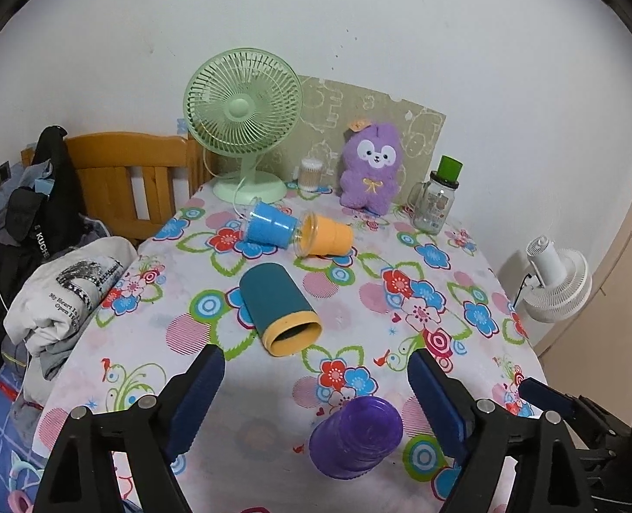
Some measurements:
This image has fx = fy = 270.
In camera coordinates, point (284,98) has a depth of 41 cm.
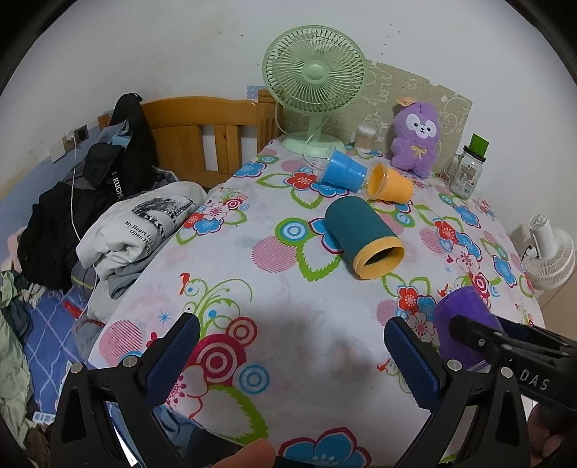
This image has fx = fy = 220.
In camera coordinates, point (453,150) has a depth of 50 cm.
